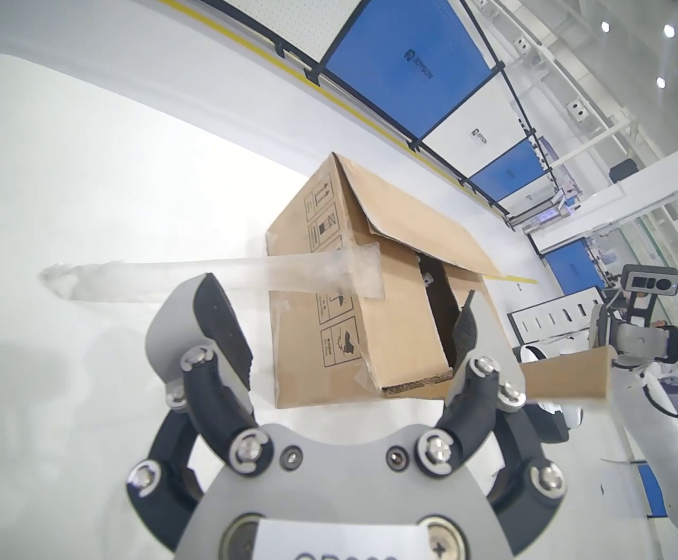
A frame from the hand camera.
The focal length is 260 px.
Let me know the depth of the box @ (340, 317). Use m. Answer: About 0.214 metres from the camera.
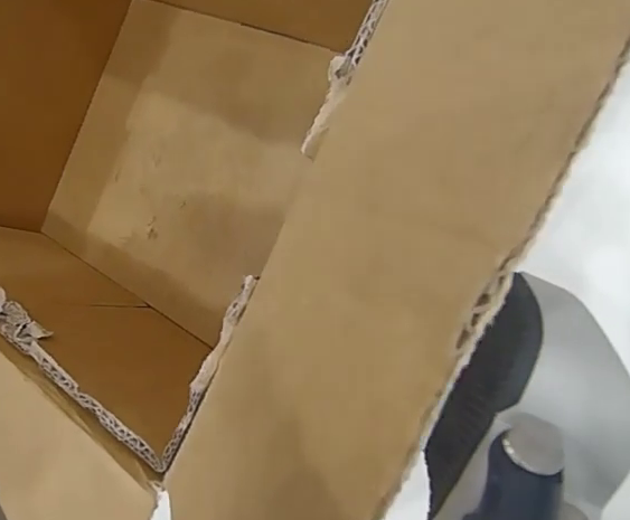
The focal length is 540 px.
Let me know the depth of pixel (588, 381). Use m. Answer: About 0.086 metres from the camera.
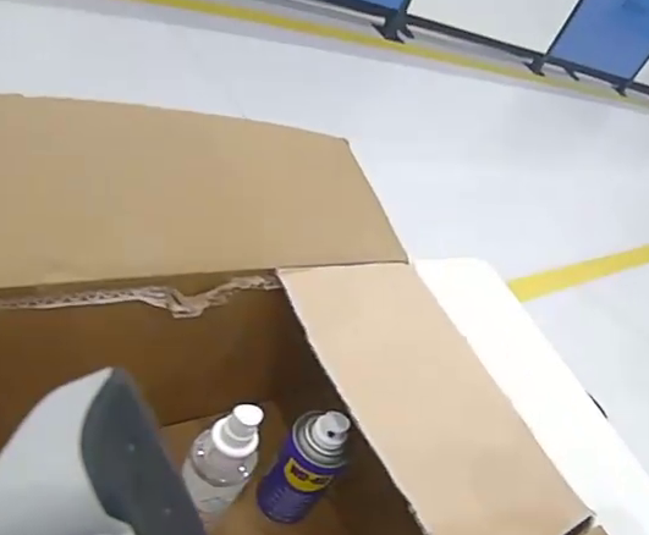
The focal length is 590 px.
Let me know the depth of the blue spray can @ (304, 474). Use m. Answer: About 0.375 metres from the camera.
